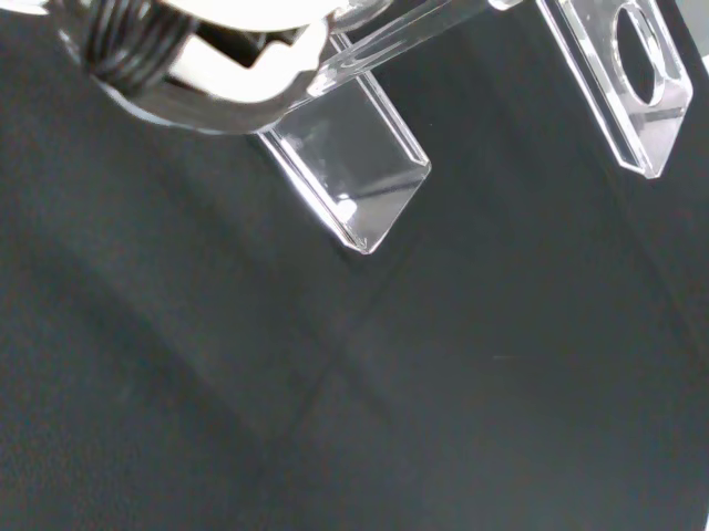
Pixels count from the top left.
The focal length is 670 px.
closest to cam between the spot at column 415, row 256 and the spot at column 50, row 499?

spot at column 50, row 499

Less than 60 cm between the lens and the spot at column 245, row 175? Write 1 for yes and 0 for no.

1

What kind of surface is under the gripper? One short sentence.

It's a plain, dark grey, mostly matte surface.

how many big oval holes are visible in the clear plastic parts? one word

One

Need to know if the point at pixel column 355, row 178 is further from the camera than the spot at column 592, row 189. Write 1 for yes and 0 for no.

0

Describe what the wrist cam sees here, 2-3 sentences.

The view is mostly a plain dark grey surface with faint shadows and nothing lying on it that stands out. Clear plastic gripper parts reach in from the top, along with a rounded white and dark piece with black coils at the upper left.

